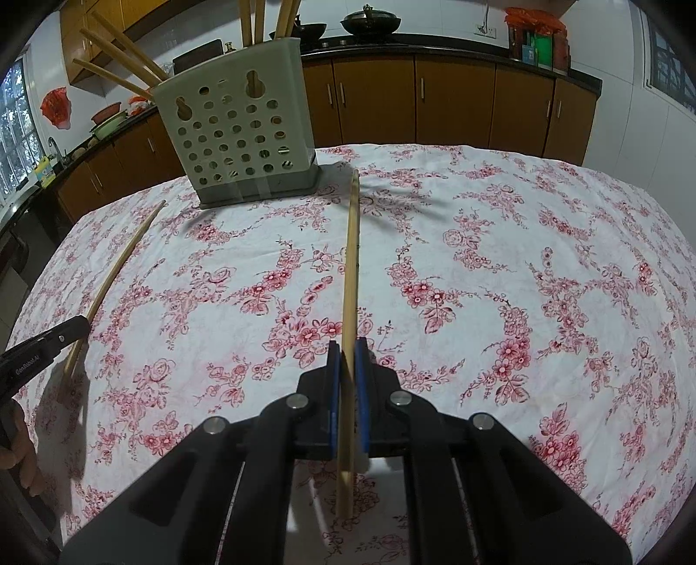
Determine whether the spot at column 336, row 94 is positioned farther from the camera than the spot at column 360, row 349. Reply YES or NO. YES
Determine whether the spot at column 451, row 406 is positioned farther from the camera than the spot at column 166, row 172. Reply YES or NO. NO
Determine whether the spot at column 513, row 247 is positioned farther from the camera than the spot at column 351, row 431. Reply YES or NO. YES
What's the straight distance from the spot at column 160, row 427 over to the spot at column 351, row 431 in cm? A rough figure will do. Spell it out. eleven centimetres
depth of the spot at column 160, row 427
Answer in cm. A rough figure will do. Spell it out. eleven centimetres
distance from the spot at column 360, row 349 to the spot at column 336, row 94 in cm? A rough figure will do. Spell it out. one hundred thirty-two centimetres
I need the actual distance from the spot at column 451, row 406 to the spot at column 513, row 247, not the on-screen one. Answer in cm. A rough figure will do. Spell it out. thirteen centimetres
